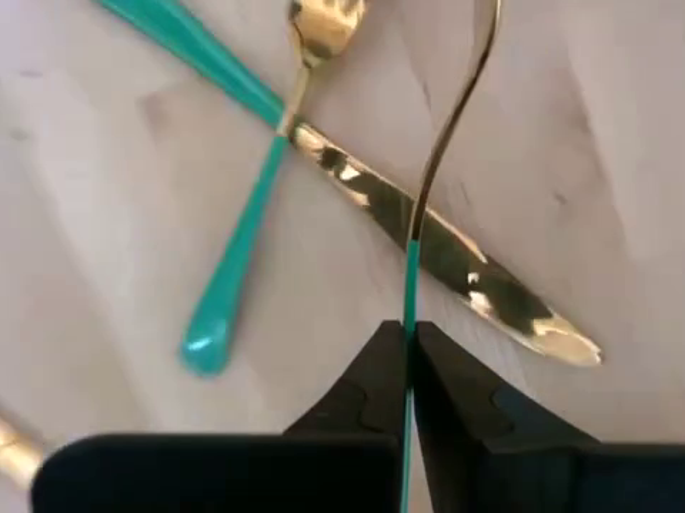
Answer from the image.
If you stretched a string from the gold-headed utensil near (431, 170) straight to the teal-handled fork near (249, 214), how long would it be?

The Euclidean distance from the gold-headed utensil near (431, 170) to the teal-handled fork near (249, 214) measures 0.067 m.

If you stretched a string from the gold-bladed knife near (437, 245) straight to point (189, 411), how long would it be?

The Euclidean distance from the gold-bladed knife near (437, 245) to point (189, 411) measures 0.118 m.

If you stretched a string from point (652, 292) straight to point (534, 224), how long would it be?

The Euclidean distance from point (652, 292) to point (534, 224) measures 0.048 m.

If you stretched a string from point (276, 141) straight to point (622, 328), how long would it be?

The Euclidean distance from point (276, 141) to point (622, 328) measures 0.139 m.

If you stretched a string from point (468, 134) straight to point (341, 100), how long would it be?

The Euclidean distance from point (468, 134) to point (341, 100) measures 0.045 m.

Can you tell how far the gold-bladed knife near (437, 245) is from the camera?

Looking through the camera, the gold-bladed knife near (437, 245) is about 0.161 m away.

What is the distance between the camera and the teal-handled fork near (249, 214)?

The teal-handled fork near (249, 214) is at a depth of 0.170 m.

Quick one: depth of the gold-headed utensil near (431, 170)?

The gold-headed utensil near (431, 170) appears at a camera distance of 0.159 m.

